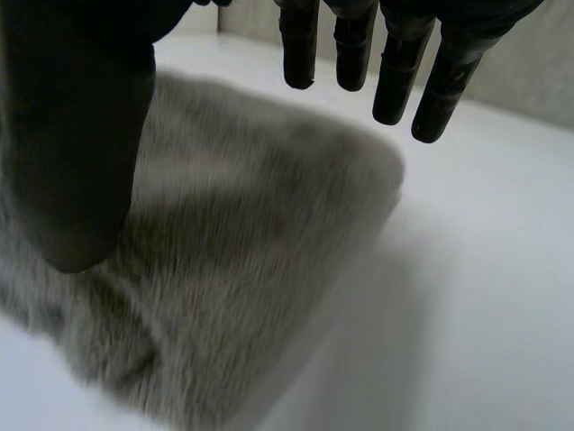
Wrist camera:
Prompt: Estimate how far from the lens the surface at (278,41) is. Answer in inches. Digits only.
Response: 31.4

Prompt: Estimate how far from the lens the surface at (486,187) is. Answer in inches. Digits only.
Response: 14.1

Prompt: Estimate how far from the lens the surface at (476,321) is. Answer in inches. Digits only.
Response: 8.9

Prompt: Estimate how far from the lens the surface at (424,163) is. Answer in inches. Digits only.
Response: 15.1

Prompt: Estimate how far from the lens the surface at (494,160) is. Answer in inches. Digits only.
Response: 16.2

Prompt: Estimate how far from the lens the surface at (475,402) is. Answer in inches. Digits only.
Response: 7.2

